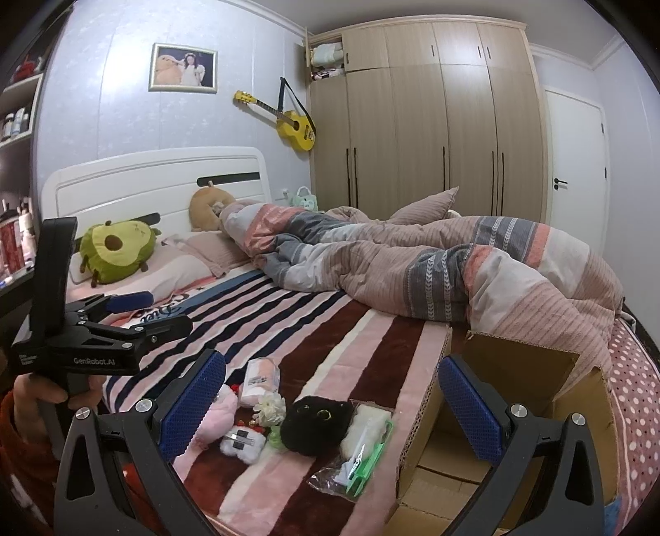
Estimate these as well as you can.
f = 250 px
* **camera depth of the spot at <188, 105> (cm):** 110
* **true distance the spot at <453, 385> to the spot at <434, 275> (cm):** 46
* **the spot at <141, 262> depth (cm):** 82
